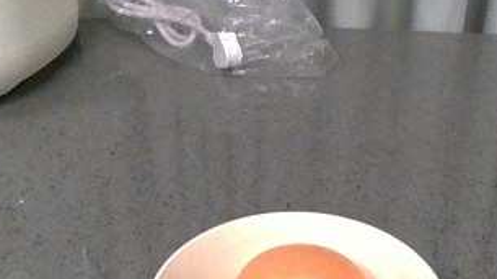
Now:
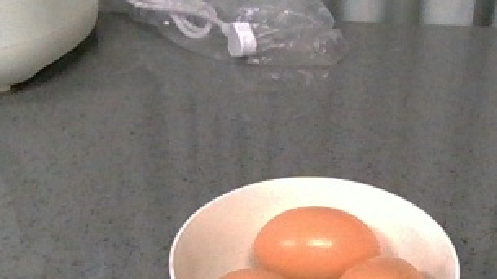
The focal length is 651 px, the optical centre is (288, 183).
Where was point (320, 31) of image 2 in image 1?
[307, 41]
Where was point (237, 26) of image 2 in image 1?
[222, 36]
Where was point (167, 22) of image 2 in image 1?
[150, 30]
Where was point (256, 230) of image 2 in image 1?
[238, 271]
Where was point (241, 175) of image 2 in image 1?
[225, 199]
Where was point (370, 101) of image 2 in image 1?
[359, 116]
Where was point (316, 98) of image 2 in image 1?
[304, 113]
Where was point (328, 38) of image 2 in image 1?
[315, 48]
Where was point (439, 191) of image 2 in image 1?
[429, 216]
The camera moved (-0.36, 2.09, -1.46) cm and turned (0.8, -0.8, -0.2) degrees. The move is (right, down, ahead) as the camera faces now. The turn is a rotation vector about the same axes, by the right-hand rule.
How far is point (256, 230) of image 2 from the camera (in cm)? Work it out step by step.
Match in image 1: (238, 271)
Lens distortion: small
Without the rotation = (238, 271) rotated by (-0.8, 0.8, 0.2) degrees = (247, 280)
Parallax in y = 280 - 230 = 50 px
Pixels from centre = 280 - 183 = 97 px
Depth = (focal length * move down - pixels from centre * move ahead) / parallax = (651 * 2.09 - 97 * (-1.46)) / 50 = (1360.59 - (-141.62)) / 50 = 1502.21 / 50 = 30.0 cm
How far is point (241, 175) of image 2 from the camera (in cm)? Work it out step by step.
Match in image 1: (225, 199)
Lens distortion: small
Without the rotation = (225, 199) rotated by (-0.8, 0.8, 0.2) degrees = (234, 208)
Parallax in y = 208 - 175 = 33 px
Pixels from centre = 208 - 183 = 25 px
Depth = (focal length * move down - pixels from centre * move ahead) / parallax = (651 * 2.09 - 25 * (-1.46)) / 33 = (1360.59 - (-36.5)) / 33 = 1397.09 / 33 = 42.3 cm
